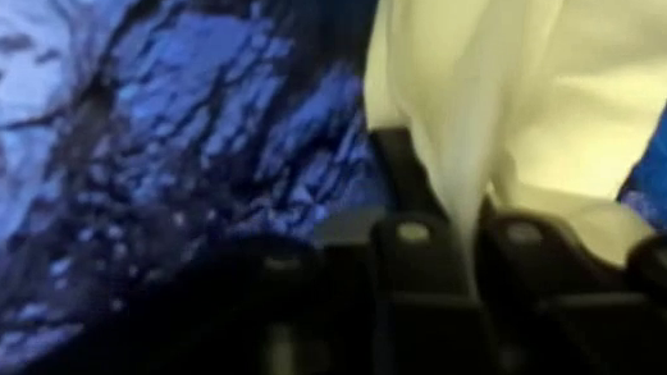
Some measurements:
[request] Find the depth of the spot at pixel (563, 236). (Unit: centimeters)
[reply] 13.3cm.
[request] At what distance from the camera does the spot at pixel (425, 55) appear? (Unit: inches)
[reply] 6.2in.
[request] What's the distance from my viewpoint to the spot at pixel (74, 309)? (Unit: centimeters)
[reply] 16.8cm.
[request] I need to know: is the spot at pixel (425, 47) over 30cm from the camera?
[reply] No.
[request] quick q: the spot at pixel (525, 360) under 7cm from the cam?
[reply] No.
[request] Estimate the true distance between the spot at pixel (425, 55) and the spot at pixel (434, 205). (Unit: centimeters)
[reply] 2.9cm.
